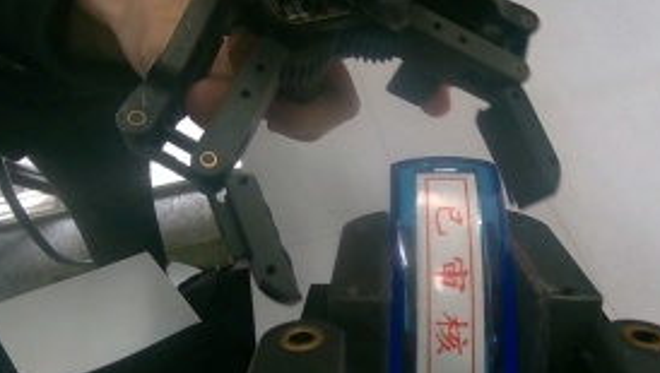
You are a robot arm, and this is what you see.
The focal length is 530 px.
Give me the depth of the blue stamp @ column 449, row 299. Give it in centimetres. 8.4 cm.
how far away is the surface at column 165, row 104 from the camera in this shot
Give it in centimetres. 15.8 cm.
Give the depth of the surface at column 283, row 289 relative to the camera. Give it in centimetres. 14.8 cm.
Determine whether the surface at column 208, row 22 is positioned at a distance of less than 30 cm from the camera. Yep.
Work out how far the surface at column 644, row 338 is from the camera's viewpoint. Give it in centimetres. 6.6 cm.
Compare the depth of the surface at column 201, row 174 and the surface at column 410, row 196. Which is farther? The surface at column 201, row 174.
Between the surface at column 644, row 338 and the blue stamp @ column 449, row 299, how far is it? Give it in centimetres. 3.0 cm.
How far is the surface at column 128, row 215 from me, looking through this camera? Give it in centimetres. 48.1 cm.
